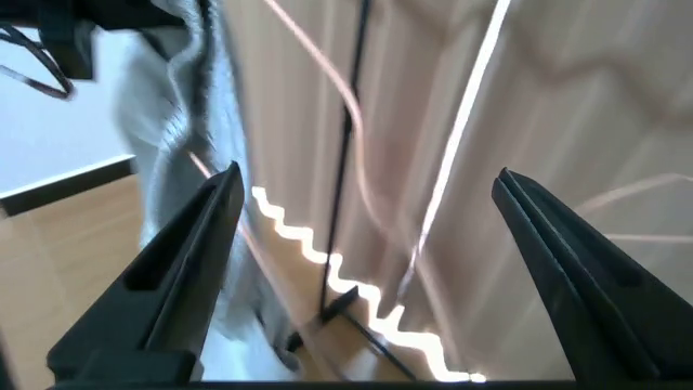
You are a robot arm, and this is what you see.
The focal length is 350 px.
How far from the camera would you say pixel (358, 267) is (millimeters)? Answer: 1217 mm
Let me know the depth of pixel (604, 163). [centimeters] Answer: 57.9 cm
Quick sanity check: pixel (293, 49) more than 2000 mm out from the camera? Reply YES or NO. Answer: NO
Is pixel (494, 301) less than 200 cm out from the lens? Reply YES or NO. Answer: YES
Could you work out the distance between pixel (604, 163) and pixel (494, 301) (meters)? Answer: 0.450 m
